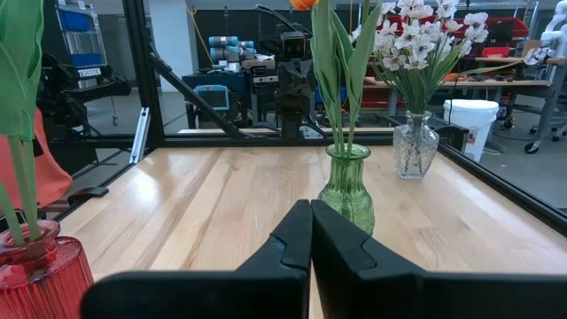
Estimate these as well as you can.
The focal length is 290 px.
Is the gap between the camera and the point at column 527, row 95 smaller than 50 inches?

no

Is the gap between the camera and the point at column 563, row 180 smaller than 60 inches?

no

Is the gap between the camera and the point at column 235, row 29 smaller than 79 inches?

no

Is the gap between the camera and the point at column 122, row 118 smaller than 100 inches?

no

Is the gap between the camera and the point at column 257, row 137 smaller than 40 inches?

yes

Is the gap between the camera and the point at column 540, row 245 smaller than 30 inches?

yes

